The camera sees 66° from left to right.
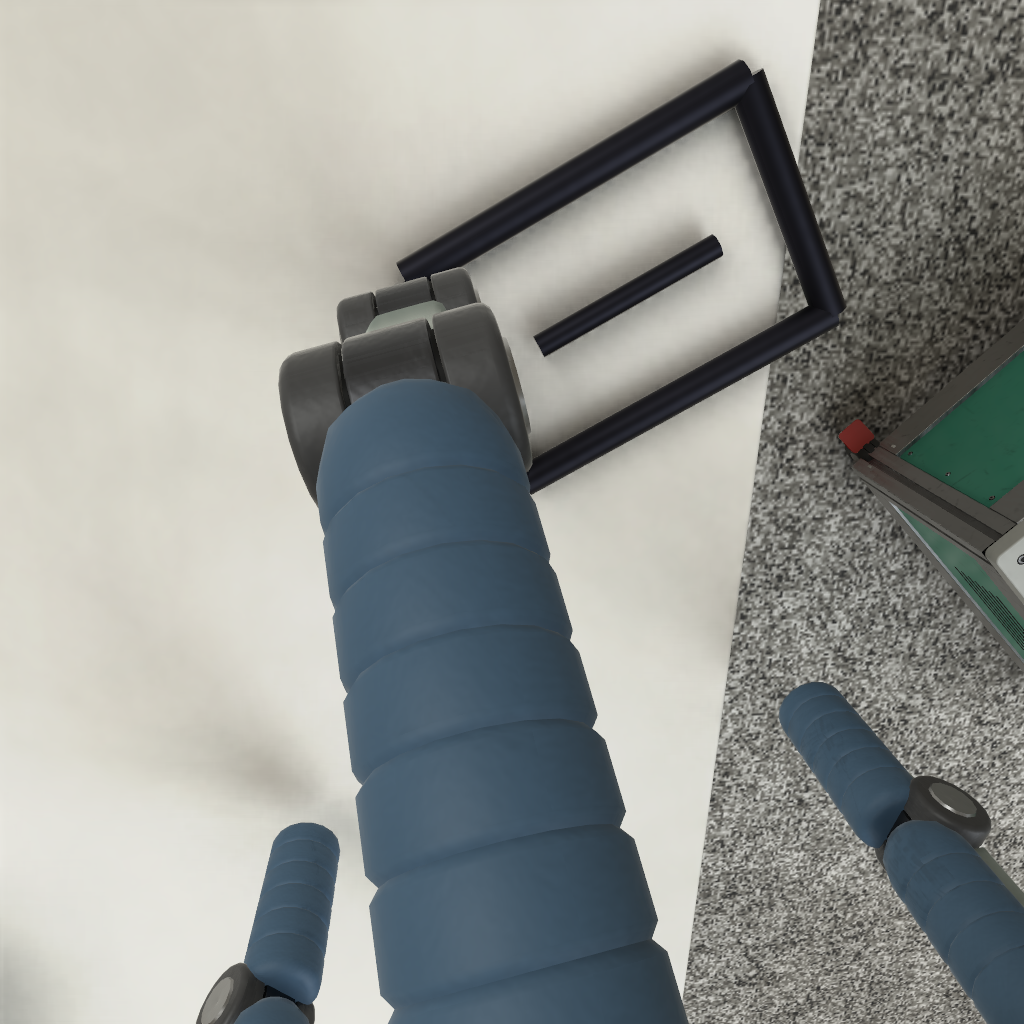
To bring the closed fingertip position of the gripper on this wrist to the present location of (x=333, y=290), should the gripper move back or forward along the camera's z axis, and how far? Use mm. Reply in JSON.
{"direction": "back", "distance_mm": 21}

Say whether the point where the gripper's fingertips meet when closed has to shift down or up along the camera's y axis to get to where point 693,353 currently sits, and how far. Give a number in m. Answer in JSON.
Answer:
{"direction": "up", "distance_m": 0.064}

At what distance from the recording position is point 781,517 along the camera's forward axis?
40.95 inches

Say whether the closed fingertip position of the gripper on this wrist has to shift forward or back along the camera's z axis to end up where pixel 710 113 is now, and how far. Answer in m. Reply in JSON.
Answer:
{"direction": "back", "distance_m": 0.032}

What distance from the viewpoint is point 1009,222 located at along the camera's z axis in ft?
3.02

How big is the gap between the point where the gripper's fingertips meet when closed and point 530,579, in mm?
126

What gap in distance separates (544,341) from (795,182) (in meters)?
0.06

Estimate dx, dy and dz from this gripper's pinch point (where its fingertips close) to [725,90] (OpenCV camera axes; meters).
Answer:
(0.036, -0.107, -0.033)

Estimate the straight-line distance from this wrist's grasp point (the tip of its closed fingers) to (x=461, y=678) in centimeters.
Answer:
13.1

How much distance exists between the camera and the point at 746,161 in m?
0.15

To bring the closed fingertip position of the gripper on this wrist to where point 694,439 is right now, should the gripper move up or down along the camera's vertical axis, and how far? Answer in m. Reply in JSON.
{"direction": "up", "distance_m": 0.047}

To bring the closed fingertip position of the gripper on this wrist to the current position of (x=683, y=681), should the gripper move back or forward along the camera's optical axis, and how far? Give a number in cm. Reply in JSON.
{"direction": "forward", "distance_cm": 2.4}

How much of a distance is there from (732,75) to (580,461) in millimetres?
76

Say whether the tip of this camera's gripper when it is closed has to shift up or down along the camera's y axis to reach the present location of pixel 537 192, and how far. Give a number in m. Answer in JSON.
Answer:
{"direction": "up", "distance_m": 0.090}

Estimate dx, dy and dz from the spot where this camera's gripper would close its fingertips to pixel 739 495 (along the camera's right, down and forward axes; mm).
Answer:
(50, -35, 5)

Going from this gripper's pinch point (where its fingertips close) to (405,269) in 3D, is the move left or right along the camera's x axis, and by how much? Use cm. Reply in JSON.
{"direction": "left", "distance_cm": 2.2}

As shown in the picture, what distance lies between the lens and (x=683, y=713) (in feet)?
0.66

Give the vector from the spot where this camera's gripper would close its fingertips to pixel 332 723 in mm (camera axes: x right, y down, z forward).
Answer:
(-46, 20, 17)

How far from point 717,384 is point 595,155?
51 millimetres

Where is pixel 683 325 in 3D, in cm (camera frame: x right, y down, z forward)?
(3.6, -3.9, 16.2)
